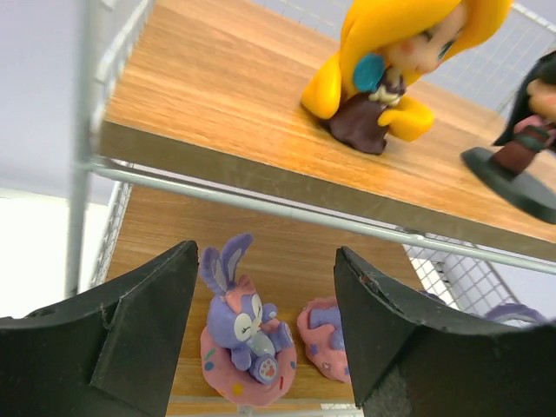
L/R offset to the yellow doll seen at 391,62 - 4 cm right
